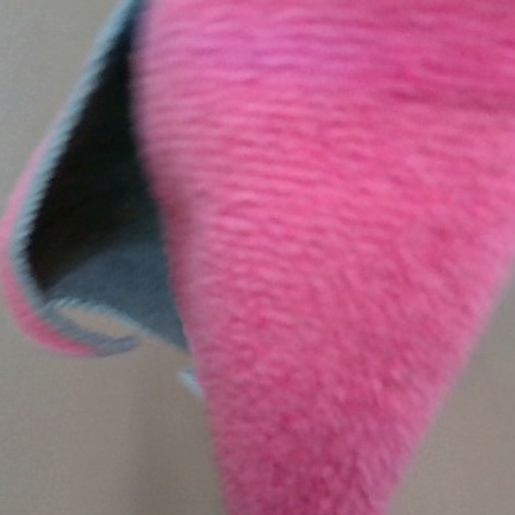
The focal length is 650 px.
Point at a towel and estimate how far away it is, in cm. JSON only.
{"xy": [346, 223], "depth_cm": 10.6}
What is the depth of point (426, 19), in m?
0.098
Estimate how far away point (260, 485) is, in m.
0.110
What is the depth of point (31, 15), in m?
0.564
